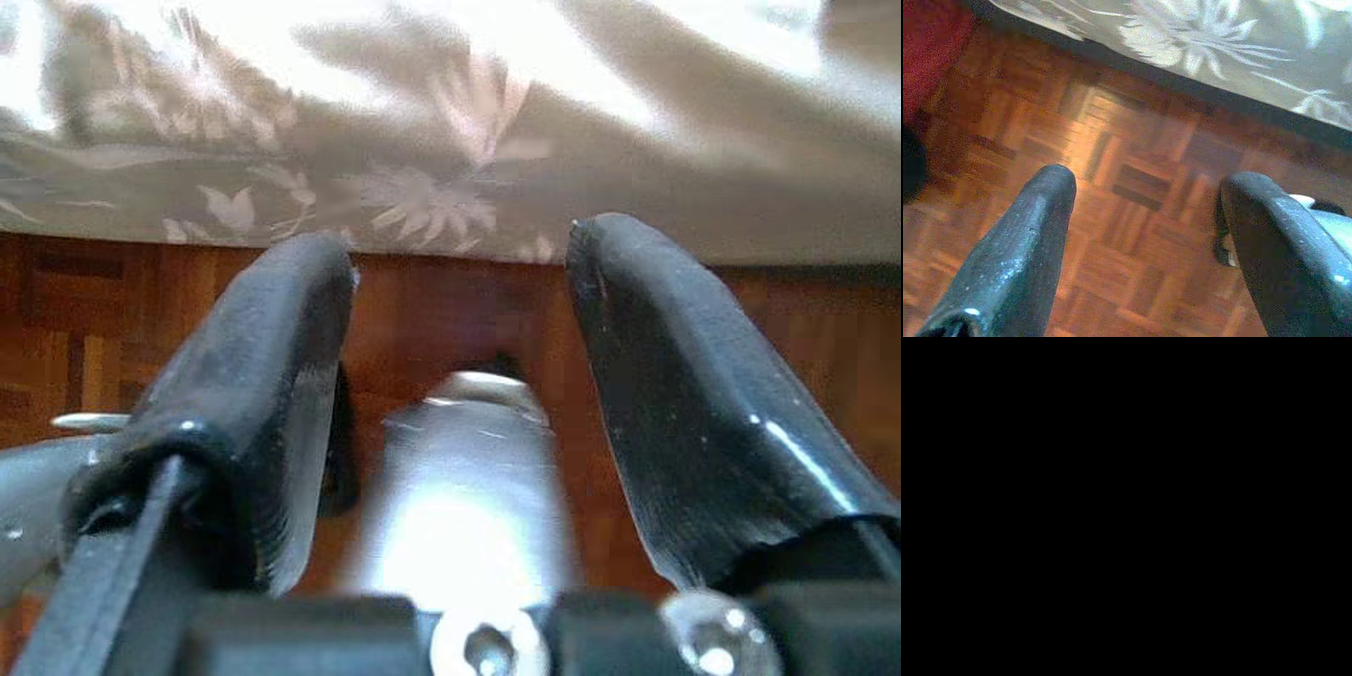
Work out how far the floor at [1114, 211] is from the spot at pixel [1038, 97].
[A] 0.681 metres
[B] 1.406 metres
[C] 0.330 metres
C
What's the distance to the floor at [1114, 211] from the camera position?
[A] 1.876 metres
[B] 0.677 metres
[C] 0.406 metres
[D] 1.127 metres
B
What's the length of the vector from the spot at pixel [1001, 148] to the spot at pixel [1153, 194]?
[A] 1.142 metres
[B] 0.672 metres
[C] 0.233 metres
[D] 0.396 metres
D
